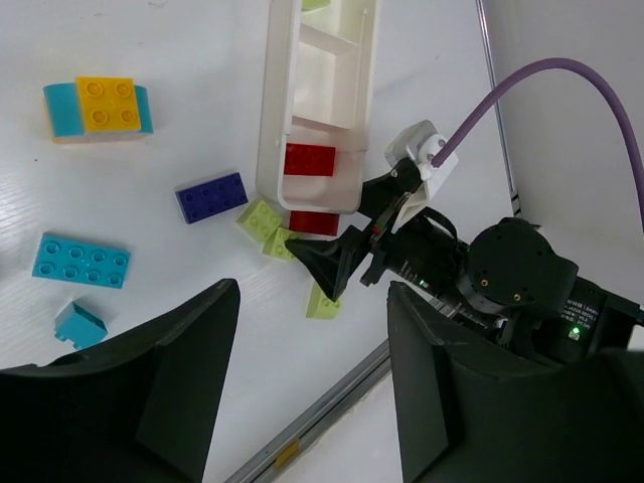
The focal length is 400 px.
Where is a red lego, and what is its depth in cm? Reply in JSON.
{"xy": [307, 160], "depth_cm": 41.7}
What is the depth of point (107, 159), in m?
0.327
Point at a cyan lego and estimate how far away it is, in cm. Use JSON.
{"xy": [67, 261], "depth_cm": 30.3}
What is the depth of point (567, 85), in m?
0.600
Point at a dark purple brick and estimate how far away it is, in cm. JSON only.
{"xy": [215, 196], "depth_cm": 37.6}
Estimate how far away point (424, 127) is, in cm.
29.0
